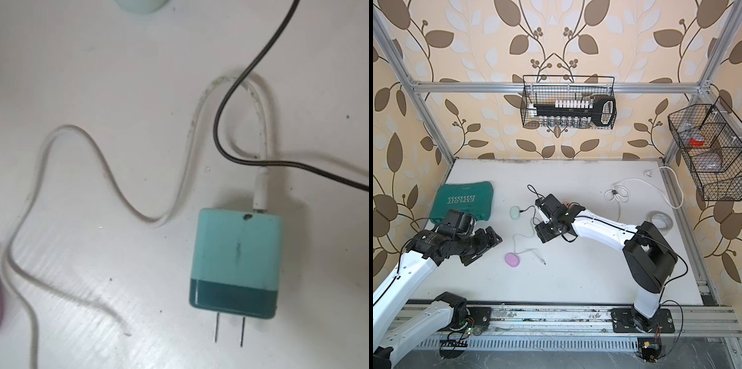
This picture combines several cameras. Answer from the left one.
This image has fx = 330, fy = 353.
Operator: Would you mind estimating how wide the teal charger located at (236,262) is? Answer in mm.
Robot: About 40 mm.
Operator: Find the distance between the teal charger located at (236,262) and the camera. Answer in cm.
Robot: About 15.2 cm.
